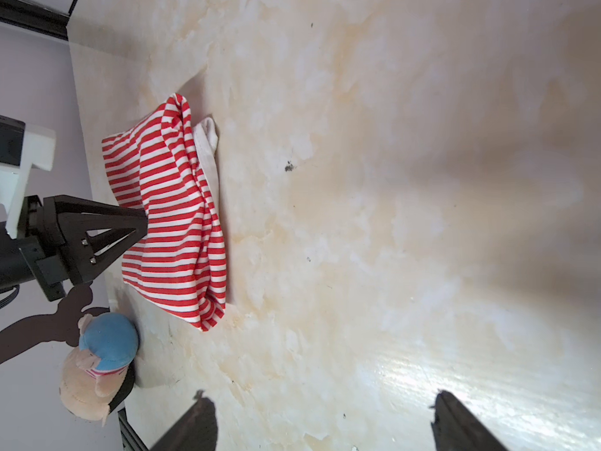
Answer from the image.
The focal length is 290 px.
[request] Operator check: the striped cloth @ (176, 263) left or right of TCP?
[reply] left
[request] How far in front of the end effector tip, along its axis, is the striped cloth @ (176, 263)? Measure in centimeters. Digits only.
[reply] 17.3
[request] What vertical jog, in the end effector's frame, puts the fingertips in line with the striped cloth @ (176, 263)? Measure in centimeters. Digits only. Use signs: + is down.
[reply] 4.4
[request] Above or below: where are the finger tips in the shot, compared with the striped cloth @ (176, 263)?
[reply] below
